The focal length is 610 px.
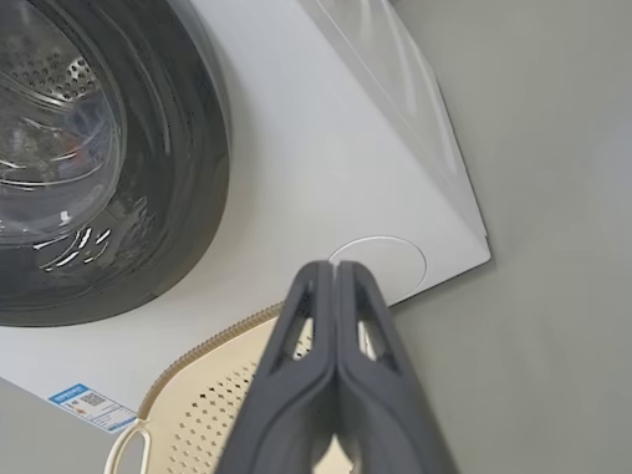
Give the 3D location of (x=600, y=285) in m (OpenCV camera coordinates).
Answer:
(0.246, 0.042, 0.537)

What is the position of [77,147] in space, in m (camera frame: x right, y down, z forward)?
(-0.207, -0.078, 0.531)

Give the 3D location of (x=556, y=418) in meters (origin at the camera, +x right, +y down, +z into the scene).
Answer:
(0.188, 0.141, 0.494)

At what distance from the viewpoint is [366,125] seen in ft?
1.619

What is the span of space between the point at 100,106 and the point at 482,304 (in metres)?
0.393

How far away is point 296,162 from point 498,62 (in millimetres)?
441

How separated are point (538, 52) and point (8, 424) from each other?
1.036m

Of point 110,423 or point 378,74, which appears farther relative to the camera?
point 110,423

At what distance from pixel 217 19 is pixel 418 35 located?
66.2 centimetres

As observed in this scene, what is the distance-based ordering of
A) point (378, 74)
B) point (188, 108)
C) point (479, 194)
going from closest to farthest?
point (188, 108) → point (378, 74) → point (479, 194)

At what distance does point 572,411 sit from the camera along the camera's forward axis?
49.0 cm

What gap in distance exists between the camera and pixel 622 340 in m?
0.497

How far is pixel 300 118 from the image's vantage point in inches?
19.28

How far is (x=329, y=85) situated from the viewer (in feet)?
1.535

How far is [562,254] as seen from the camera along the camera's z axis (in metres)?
0.579

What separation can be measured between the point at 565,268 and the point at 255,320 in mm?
294

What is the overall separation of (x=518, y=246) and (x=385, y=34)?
0.264 metres

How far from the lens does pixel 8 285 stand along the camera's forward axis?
0.597 meters

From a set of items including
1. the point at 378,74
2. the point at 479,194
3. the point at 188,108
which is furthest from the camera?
the point at 479,194

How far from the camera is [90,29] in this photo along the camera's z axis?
0.390 m

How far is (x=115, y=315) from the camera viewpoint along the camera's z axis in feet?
2.022

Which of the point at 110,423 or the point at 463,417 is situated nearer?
the point at 463,417

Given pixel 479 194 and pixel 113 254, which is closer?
pixel 113 254
